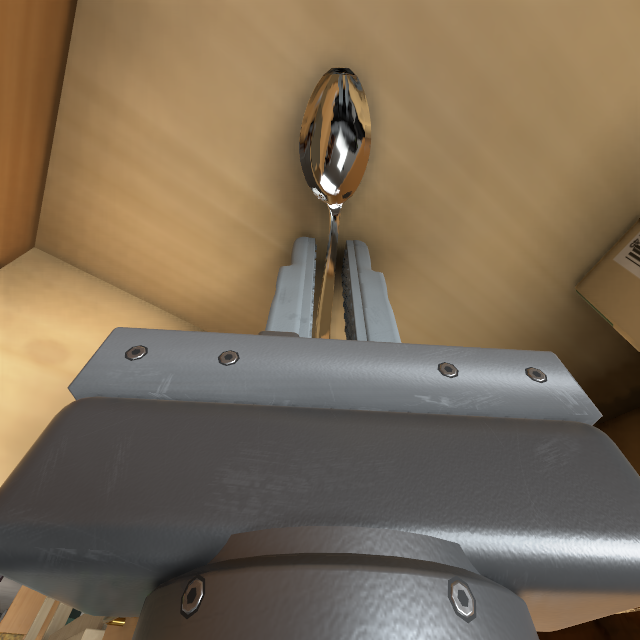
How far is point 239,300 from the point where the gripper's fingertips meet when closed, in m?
0.06

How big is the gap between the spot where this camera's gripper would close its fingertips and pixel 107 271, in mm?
119

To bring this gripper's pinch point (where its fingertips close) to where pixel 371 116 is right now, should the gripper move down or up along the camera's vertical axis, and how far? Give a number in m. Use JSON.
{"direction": "up", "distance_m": 0.047}

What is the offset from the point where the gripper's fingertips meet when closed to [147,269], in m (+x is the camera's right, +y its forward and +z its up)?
(-0.096, 0.009, -0.005)

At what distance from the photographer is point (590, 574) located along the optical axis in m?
0.05

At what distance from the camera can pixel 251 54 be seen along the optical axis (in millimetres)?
112

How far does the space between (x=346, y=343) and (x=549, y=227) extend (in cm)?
13.4

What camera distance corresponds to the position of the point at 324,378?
69mm

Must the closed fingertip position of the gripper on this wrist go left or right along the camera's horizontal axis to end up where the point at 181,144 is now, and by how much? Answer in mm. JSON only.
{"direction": "left", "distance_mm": 62}

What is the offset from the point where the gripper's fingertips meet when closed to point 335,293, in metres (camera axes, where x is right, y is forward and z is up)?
(0.004, 0.016, -0.017)

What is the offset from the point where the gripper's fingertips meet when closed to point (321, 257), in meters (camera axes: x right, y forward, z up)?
(-0.004, 0.002, 0.000)

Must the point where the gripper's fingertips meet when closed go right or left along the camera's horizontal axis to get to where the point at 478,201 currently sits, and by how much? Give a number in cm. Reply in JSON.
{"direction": "right", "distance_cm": 6.7}

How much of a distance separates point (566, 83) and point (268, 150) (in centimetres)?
11.3

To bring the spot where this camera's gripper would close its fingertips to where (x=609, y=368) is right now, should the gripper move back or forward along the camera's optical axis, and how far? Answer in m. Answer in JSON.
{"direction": "forward", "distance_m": 0.049}

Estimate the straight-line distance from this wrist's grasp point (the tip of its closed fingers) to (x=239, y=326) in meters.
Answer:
0.07

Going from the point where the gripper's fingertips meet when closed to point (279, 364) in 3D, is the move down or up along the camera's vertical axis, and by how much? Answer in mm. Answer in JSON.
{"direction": "down", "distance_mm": 42}

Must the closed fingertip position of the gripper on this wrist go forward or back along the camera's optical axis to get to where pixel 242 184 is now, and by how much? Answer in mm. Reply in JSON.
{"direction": "back", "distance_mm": 20}

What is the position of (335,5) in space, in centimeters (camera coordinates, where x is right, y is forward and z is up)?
(0.5, 10.4, 10.3)

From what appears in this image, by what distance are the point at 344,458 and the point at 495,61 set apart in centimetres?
14.1

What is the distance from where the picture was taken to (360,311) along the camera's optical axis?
111 mm
